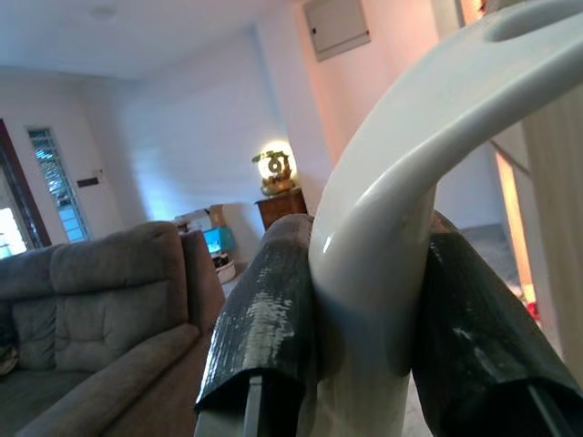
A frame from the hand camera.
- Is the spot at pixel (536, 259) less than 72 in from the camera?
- yes
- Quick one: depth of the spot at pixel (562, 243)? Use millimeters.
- 922 mm
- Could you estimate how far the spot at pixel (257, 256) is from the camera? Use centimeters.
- 7.2 cm
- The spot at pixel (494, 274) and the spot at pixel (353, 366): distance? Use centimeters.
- 3.1 cm
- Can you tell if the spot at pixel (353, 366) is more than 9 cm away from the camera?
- no
